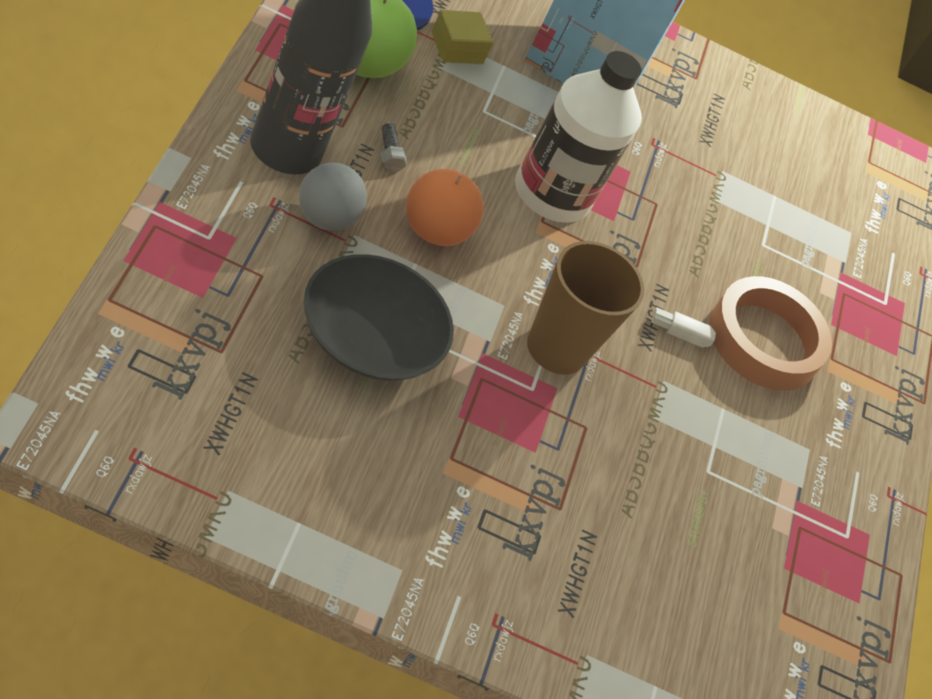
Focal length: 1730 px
Relative to the camera, the cup at [575, 322] sits at a depth of 1.3 m.
Relative to the camera, the block at [461, 36] sits at a depth of 1.5 m.
Relative to the camera, the plug at [684, 328] sits at a depth of 1.4 m.
Relative to the camera, the surface at [652, 111] sits at a depth of 1.6 m.
